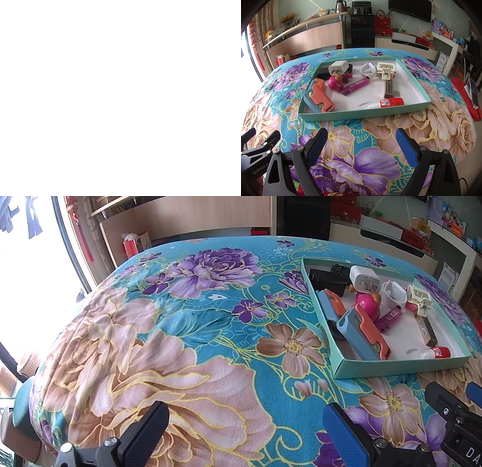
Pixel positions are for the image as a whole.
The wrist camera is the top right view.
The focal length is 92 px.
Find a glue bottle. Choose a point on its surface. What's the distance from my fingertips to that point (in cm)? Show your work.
Where the fingertips would meet: at (361, 129), depth ≈ 12.9 cm
Glue bottle: at (390, 103), depth ≈ 17.9 cm
Ahead = object depth - fingertip depth = 17.9 - 12.9 = 5.0 cm
Right of the fingertips ≈ 5.8 cm
Down from the fingertips ≈ -3.7 cm
Straight-line distance = √(ahead² + right² + down²) = √(5.0² + 5.8² + (-3.7)²) = 8.5 cm
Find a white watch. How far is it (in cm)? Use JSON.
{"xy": [369, 71], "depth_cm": 29.5}
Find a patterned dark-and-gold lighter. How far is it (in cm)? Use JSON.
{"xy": [388, 89], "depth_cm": 21.1}
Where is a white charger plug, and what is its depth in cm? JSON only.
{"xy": [339, 68], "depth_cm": 21.3}
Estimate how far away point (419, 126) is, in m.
0.161
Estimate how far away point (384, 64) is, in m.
0.238
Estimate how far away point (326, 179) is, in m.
0.105
